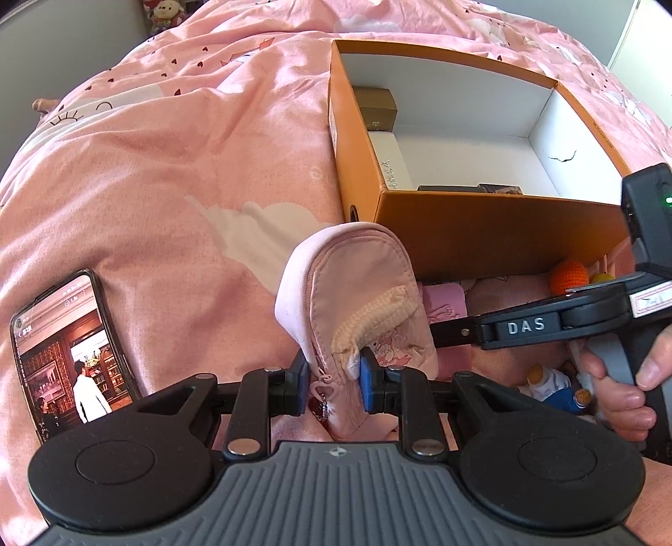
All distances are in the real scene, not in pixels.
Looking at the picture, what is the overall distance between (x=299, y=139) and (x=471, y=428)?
306 mm

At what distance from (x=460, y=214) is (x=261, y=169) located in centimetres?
19.4

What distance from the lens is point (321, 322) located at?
0.428 feet

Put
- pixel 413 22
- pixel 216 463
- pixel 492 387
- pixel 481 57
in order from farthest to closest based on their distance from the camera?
pixel 413 22, pixel 481 57, pixel 492 387, pixel 216 463

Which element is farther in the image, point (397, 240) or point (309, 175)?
point (309, 175)

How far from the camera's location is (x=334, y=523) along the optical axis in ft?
0.13

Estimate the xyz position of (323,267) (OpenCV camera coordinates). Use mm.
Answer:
(-6, -5, 131)

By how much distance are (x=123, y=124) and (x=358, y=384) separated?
272 millimetres

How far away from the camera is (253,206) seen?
0.858 feet

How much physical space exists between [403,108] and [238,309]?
295mm

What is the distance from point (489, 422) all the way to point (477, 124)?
399mm

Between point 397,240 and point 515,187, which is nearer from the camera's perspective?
point 397,240

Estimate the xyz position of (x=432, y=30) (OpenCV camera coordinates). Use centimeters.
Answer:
(19.8, -51.9, 47.4)

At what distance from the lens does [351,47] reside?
0.812ft

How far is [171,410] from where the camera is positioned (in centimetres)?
7.3

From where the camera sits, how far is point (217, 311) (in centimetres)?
16.8

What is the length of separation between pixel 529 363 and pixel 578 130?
0.943 feet

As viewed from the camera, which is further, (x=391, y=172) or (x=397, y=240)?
(x=391, y=172)

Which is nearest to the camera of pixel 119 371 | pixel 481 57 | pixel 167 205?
pixel 119 371

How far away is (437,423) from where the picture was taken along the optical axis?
0.07 meters

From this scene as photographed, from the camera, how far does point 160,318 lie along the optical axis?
138 millimetres

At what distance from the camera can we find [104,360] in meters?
0.12

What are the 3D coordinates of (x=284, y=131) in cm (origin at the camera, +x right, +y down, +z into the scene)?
(-5.7, -16.0, 30.7)
